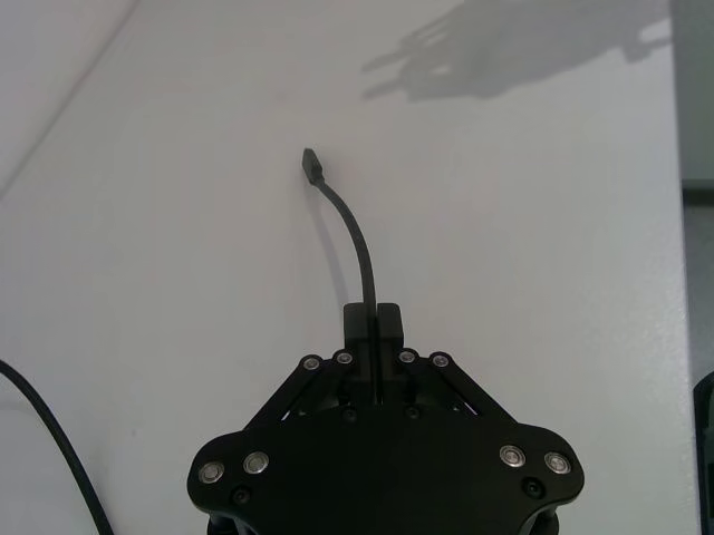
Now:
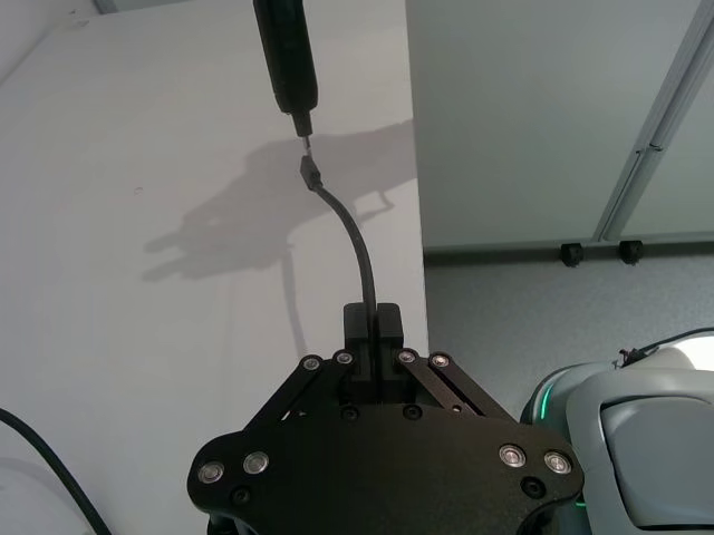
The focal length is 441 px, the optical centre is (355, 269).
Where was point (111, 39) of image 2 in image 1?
out of view
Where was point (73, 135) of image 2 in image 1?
[215, 35]
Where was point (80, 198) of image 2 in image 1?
[221, 106]
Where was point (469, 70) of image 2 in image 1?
out of view
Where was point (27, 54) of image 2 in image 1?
out of view
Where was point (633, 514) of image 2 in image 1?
out of view
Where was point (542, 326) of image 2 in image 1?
out of view
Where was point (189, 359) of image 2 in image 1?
[339, 311]
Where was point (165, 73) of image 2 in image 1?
out of view
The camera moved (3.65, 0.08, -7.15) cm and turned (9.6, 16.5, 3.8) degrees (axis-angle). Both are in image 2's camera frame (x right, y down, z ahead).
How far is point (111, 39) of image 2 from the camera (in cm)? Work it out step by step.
Match in image 1: out of view, so can't triangulate
Depth by eye: about 65.0 cm
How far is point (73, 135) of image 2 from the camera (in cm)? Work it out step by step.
Match in image 1: (215, 35)
Lens distortion: small
With the camera's turn undone = (215, 35) rotated by (-9.6, -16.5, -3.8) degrees = (59, 111)
Disparity in y = 111 - 135 = -24 px
Pixels from centre = 111 - 269 = -158 px
Depth = (focal length * move down - pixels from centre * move ahead) / disparity = (441 * 0.08 - (-158) * (-7.15)) / (-24) = (35.28 - 1129.7) / (-24) = -1094.42 / (-24) = 45.6 cm
